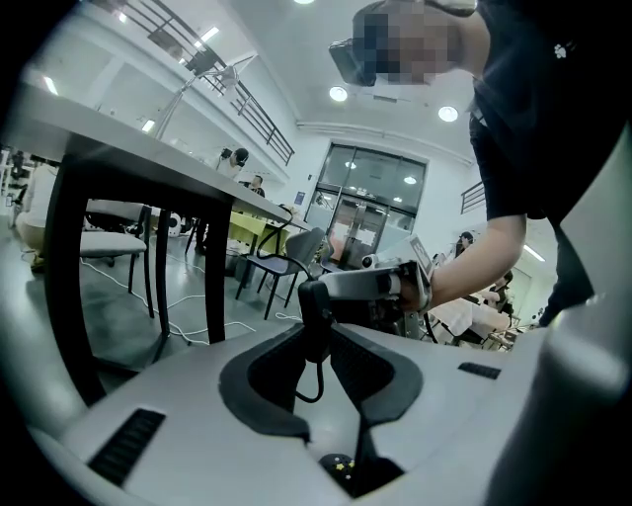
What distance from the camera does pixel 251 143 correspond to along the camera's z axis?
3.032 m

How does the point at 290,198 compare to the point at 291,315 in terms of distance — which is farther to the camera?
the point at 290,198

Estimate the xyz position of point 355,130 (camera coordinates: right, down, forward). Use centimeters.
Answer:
(132.0, -405.9, 405.7)

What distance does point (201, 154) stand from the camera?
3.516m

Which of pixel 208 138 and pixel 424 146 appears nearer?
pixel 208 138

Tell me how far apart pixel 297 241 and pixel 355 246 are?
395.0 cm

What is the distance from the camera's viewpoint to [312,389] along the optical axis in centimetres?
70.4

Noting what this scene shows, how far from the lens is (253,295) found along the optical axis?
1.418m

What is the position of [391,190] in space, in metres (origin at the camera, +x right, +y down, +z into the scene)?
(2.465, -2.064, 4.380)

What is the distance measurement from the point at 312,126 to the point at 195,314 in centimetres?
615.9

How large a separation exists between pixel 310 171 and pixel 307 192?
0.776 meters

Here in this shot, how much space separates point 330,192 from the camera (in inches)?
192.43

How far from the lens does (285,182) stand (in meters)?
4.984

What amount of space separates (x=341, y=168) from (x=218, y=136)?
3.862m

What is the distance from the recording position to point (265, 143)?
332.2cm

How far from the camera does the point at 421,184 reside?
4.118 metres

